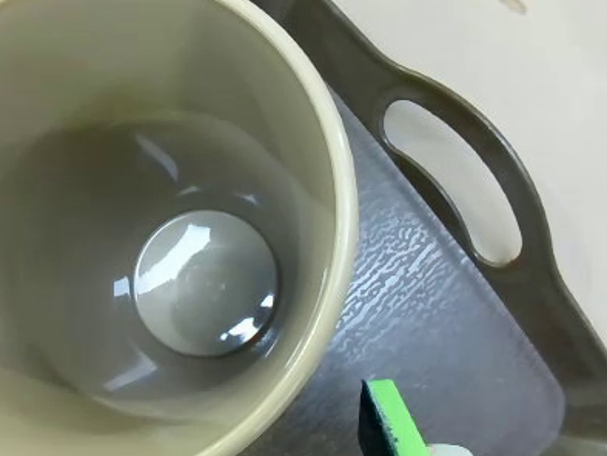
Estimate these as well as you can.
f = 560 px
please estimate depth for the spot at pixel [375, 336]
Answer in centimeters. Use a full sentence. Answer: The z-distance from the camera to the spot at pixel [375, 336] is 23 cm.
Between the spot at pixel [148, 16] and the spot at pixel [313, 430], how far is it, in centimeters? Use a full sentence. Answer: The distance from the spot at pixel [313, 430] to the spot at pixel [148, 16] is 19 cm.
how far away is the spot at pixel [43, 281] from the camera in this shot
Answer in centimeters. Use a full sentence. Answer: Measured from the camera, the spot at pixel [43, 281] is 14 cm away.
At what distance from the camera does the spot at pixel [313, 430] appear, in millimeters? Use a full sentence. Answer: The camera is separated from the spot at pixel [313, 430] by 227 mm.
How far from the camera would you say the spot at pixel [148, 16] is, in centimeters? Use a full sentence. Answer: Measured from the camera, the spot at pixel [148, 16] is 10 cm away.
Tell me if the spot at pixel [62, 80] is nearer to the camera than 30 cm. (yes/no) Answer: yes
